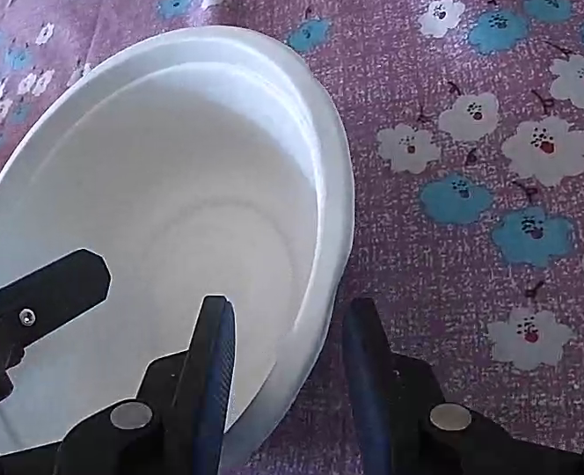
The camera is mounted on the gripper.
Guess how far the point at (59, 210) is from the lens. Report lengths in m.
0.193 m.

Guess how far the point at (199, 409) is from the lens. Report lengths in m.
0.086 m.

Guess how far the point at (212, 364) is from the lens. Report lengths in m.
0.098 m.

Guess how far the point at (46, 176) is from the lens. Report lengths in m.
0.190 m.

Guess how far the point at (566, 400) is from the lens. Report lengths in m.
0.124 m.

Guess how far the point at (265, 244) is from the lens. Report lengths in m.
0.178 m.

